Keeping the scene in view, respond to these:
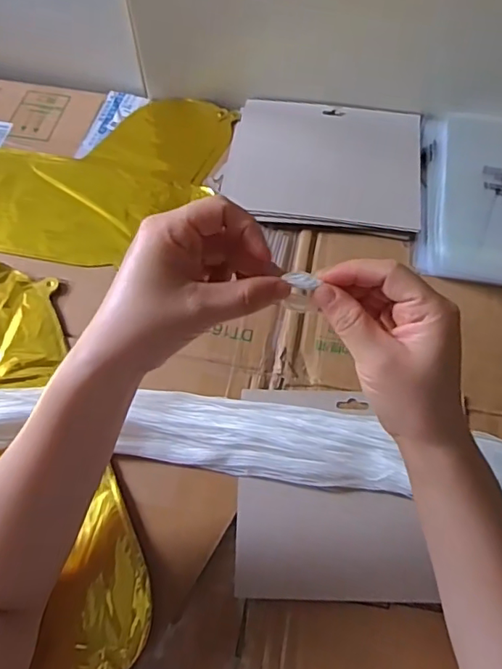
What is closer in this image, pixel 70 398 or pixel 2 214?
pixel 70 398

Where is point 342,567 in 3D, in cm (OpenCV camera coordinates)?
(7.1, 18.3, 42.0)

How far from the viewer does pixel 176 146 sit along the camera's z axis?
0.607 metres

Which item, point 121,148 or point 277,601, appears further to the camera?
point 121,148

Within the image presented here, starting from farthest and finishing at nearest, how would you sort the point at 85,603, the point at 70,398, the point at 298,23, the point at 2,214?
the point at 298,23, the point at 2,214, the point at 85,603, the point at 70,398

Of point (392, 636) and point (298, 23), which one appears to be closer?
point (392, 636)

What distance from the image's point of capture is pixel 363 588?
0.414 meters

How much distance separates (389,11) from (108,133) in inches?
14.07

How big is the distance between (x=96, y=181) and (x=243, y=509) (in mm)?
371

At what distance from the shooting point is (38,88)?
0.657 m

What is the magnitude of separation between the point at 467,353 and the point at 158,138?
0.409 m

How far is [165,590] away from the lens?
40.6cm

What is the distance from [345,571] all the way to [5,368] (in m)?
0.336

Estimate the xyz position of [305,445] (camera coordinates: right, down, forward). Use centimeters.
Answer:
(4.5, 9.1, 43.5)

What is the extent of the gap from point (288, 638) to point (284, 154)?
0.480 metres

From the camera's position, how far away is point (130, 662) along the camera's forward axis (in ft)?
1.262

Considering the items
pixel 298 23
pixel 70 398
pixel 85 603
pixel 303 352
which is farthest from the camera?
pixel 298 23

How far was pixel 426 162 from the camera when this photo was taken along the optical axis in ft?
1.899

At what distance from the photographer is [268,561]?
419 mm

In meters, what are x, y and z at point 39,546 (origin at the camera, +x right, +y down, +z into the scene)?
(-0.128, 0.128, 0.325)

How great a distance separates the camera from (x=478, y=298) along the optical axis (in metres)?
0.518

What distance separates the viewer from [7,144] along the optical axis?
24.09 inches

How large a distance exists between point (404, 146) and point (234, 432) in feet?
1.251
